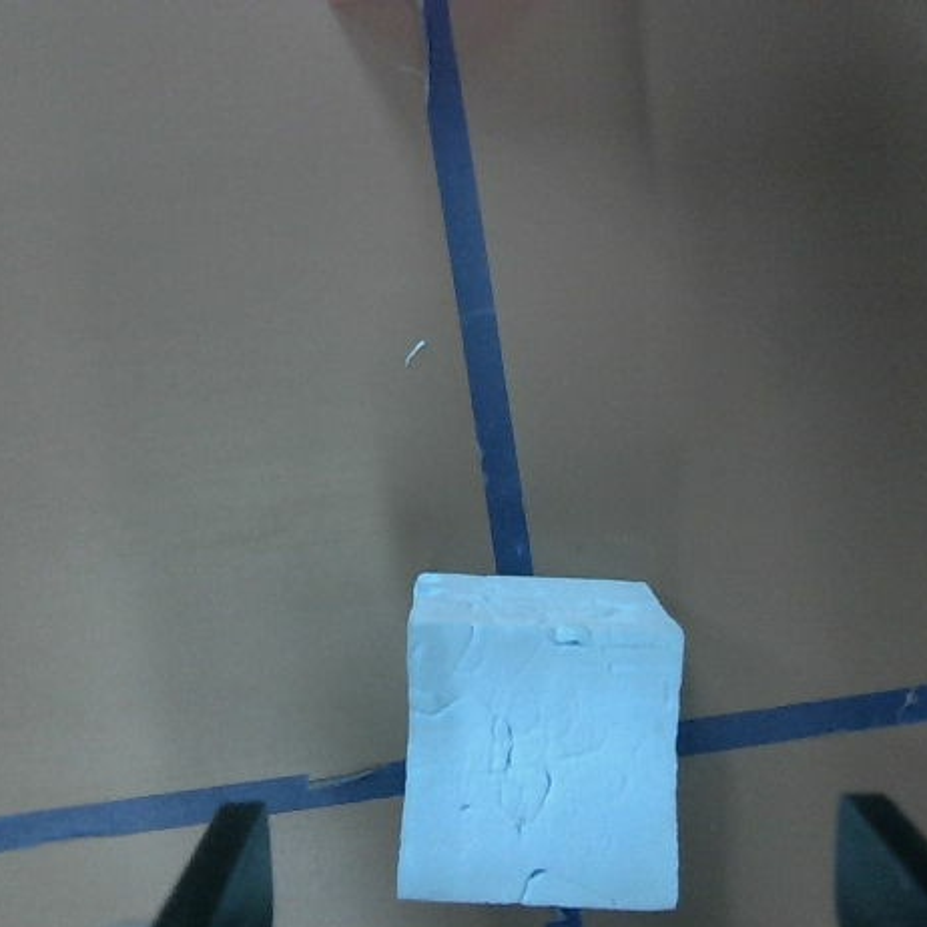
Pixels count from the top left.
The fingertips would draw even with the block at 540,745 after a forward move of 3.2 centimetres.
